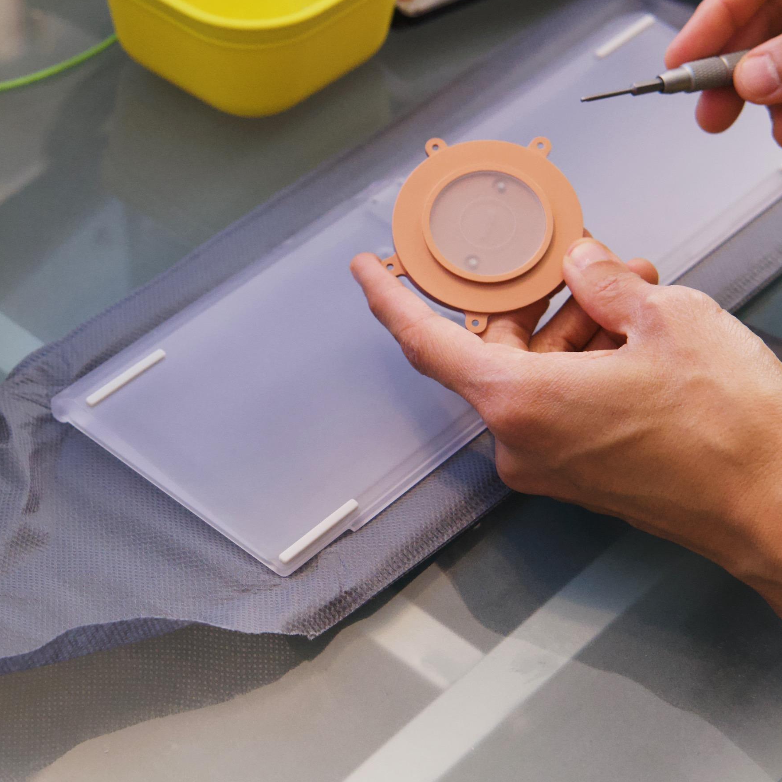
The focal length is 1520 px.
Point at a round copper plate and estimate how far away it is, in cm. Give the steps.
Location: (485, 226)
Edge pixels: (391, 272), (569, 184)
Apparent size = sqrt((569 - 391)**2 + (272 - 184)**2) = 199 px
Real size ~ 6.6 cm
Distance from the camera = focal length * real size / apparent size = 1520 * 6.6 / 199 = 50.4 cm
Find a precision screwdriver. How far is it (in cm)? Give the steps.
Location: (684, 78)
Edge pixels: (580, 100), (746, 54)
Apparent size = sqrt((746 - 580)**2 + (100 - 54)**2) = 172 px
Real size ~ 6.0 cm
Distance from the camera = focal length * real size / apparent size = 1520 * 6.0 / 172 = 53.0 cm
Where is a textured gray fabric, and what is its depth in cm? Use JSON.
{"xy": [139, 551], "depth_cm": 49.0}
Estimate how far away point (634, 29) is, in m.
0.630
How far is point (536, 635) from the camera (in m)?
0.487
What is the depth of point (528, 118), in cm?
60.1
